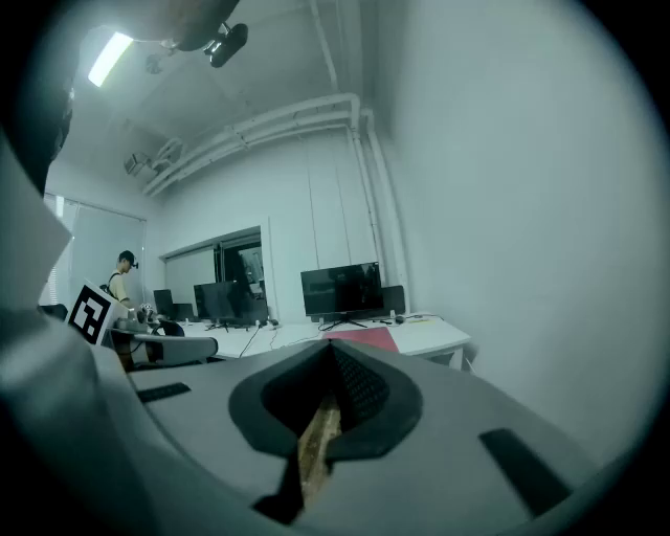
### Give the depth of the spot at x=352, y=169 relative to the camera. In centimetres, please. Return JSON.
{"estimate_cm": 151}

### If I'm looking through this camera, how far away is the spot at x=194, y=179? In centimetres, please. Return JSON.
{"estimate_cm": 188}

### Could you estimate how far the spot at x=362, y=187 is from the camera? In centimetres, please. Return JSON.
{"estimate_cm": 143}

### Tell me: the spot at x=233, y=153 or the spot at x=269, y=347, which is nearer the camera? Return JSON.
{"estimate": "spot at x=269, y=347"}

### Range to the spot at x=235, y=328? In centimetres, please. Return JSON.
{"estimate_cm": 137}

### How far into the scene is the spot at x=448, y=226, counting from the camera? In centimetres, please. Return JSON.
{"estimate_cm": 92}

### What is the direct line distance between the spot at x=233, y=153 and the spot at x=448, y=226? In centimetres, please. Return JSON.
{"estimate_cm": 270}

